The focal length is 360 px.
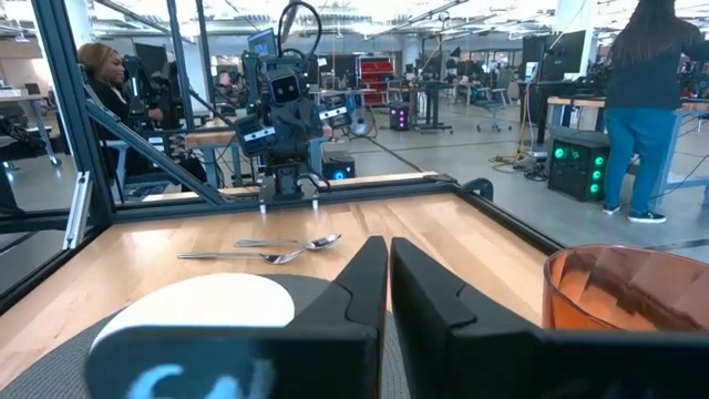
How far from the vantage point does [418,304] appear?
3.10 inches

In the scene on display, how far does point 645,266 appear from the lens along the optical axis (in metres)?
0.201

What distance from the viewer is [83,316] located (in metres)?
0.427

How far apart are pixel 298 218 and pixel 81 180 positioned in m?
0.421

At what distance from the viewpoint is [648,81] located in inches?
92.70

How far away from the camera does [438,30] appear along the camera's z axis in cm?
480.2

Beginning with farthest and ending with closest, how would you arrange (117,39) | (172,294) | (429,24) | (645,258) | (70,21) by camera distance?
(429,24) → (117,39) → (70,21) → (172,294) → (645,258)

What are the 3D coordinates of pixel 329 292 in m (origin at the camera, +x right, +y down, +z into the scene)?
(-0.005, 0.018, 0.071)

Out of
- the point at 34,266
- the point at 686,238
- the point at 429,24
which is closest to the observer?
the point at 34,266

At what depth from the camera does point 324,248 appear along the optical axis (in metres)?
0.571

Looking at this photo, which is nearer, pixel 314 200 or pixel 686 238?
pixel 314 200

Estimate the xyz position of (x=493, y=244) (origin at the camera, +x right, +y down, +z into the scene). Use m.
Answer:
(0.218, 0.070, 0.558)

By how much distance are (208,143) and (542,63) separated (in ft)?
10.964

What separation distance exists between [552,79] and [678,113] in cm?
138.0

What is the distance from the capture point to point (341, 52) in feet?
15.300

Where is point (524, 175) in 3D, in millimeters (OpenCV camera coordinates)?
(1832, -249, 3838)

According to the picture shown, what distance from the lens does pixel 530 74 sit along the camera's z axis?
3.730 metres

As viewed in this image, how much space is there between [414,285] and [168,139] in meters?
2.203

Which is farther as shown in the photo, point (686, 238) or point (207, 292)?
point (686, 238)

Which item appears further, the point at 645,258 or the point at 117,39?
the point at 117,39

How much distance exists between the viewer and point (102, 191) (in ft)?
2.314

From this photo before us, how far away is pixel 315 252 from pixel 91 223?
0.474m

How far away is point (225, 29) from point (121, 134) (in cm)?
390.2
